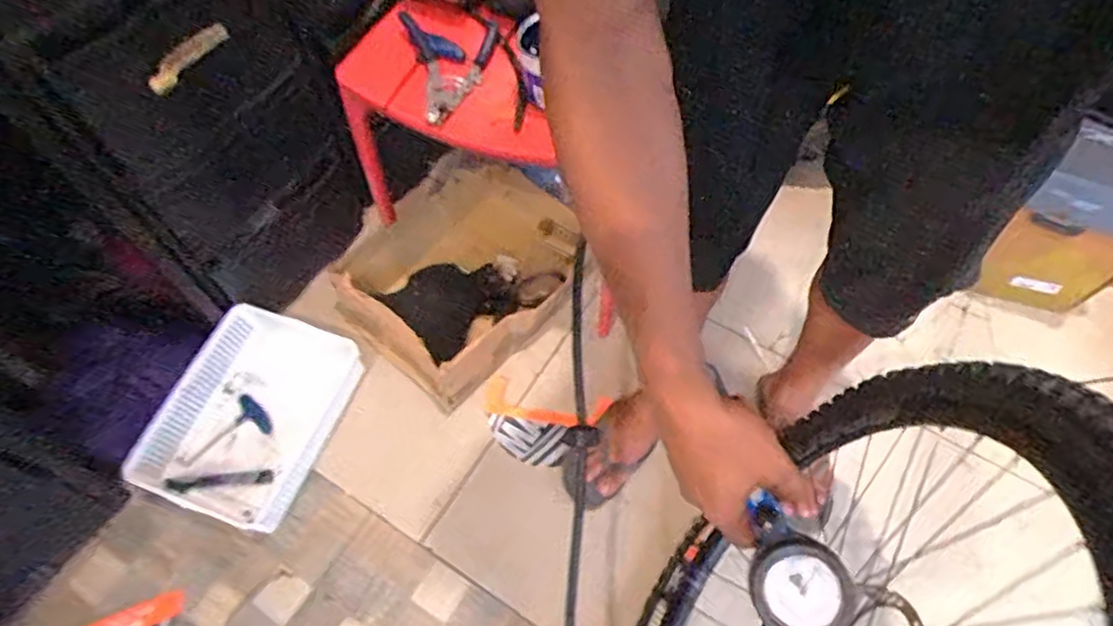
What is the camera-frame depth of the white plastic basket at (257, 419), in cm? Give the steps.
Edges: (297, 319), (188, 509)
Physical size across the line of sight ≈ 36.5 cm
Size in pixels = √((297 − 188)² + (509 − 319)²) = 219 px
Focal length ≈ 650 px
Depth = focal length × physical size / size in pixels = 650 × 36.5 / 219 = 108.3 cm
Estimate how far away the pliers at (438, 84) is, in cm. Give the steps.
Edges: (493, 21), (428, 123)
Physical size across the line of sight ≈ 16.5 cm
Size in pixels = √((493 − 428)² + (123 − 21)²) = 121 px
Depth = focal length × physical size / size in pixels = 650 × 16.5 / 121 = 88.6 cm
